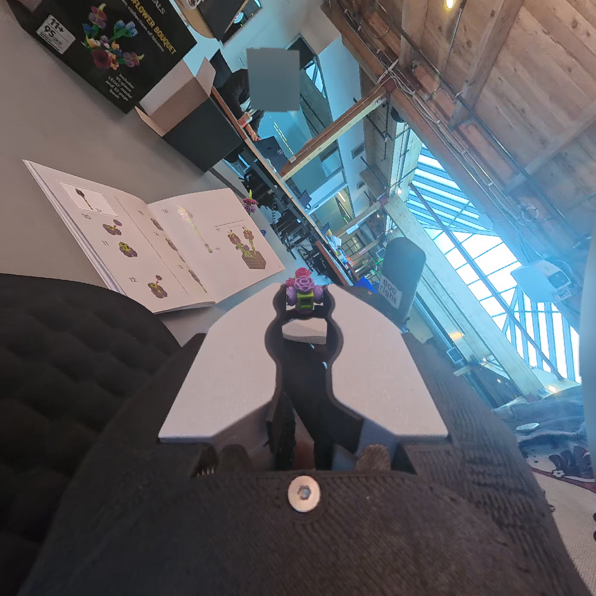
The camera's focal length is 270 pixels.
<question>Straight-line distance, the black lego box @ (109, 39) to the spot at (227, 342) (centimetres)?</question>
<answer>42.2 cm.</answer>
<question>How much is the distance from the open carton @ (189, 116) to the spot at (94, 39) (centimetres)?</question>
<answer>14.9 cm.</answer>
<question>For this image, is the camera closer to the black lego box @ (109, 39) or not, when compared with the open carton @ (189, 116)? Write 1 for yes and 0 for no.</question>
<answer>1</answer>
<question>Depth reading at the spot at (40, 135) (centimetres)?</question>
<answer>20.5 cm.</answer>
<question>How much farther away does the spot at (181, 46) sit than the spot at (227, 342) (centimetres)?</question>
<answer>26.4 cm.</answer>
